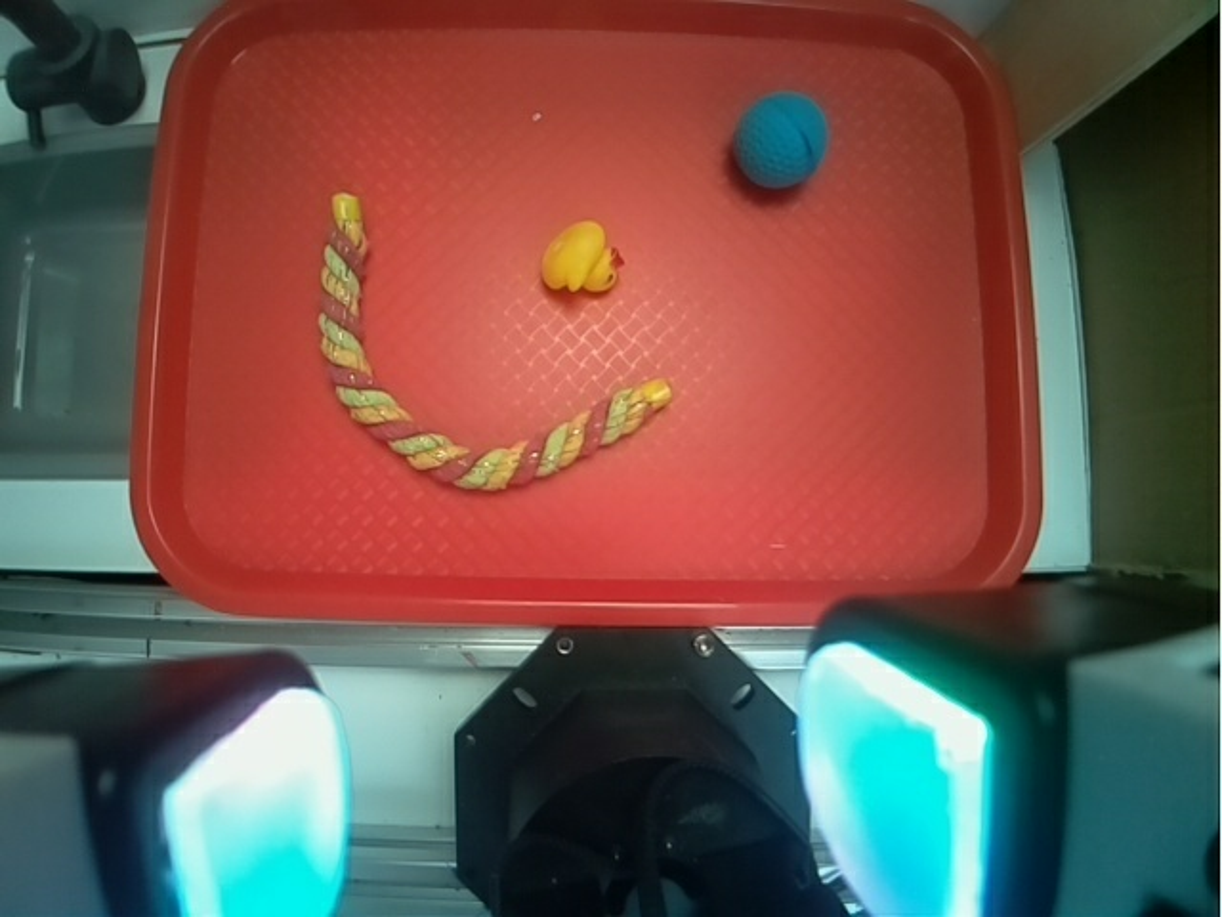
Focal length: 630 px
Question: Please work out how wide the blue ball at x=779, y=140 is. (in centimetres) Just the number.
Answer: 4.2

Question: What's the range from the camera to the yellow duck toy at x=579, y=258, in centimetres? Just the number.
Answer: 27.4

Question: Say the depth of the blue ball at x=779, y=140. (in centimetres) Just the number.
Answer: 27.2

